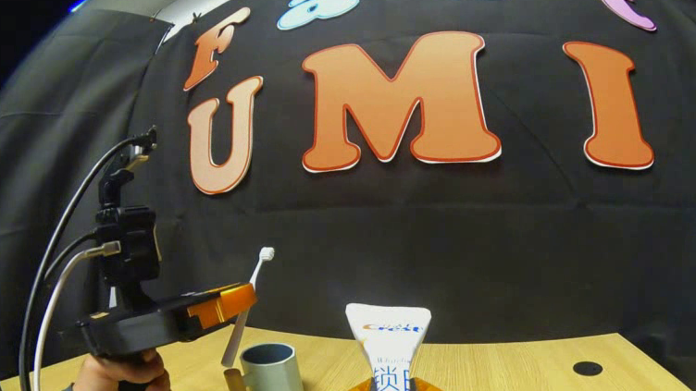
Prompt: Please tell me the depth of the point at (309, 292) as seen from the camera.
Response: 0.557 m.

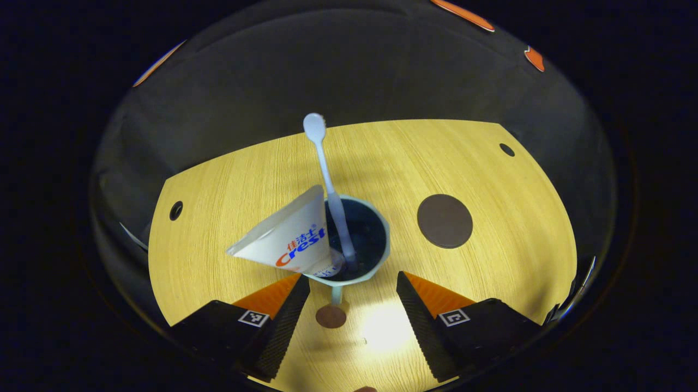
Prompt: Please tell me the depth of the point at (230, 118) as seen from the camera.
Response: 0.243 m.

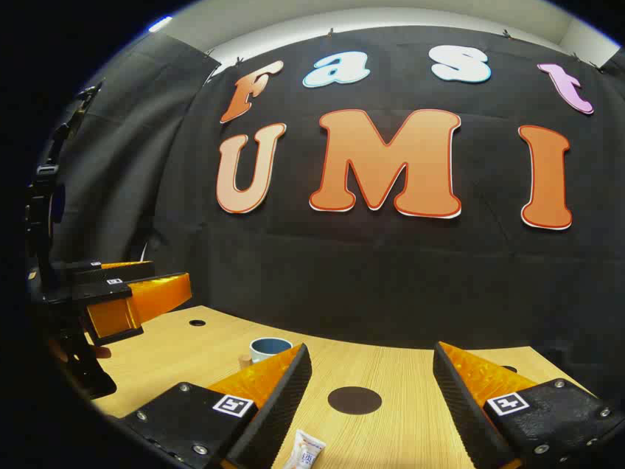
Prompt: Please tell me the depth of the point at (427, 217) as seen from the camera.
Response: 0.447 m.

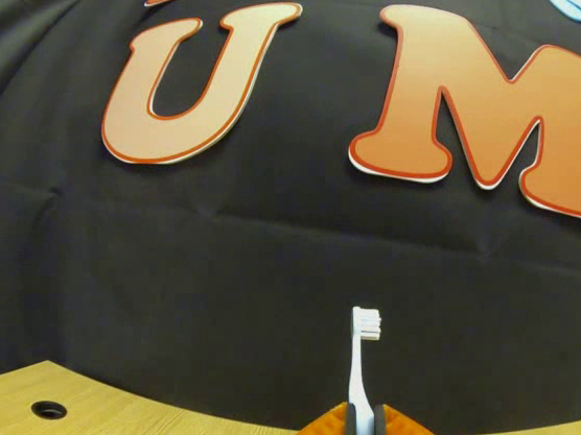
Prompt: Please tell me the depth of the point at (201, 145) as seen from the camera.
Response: 0.414 m.

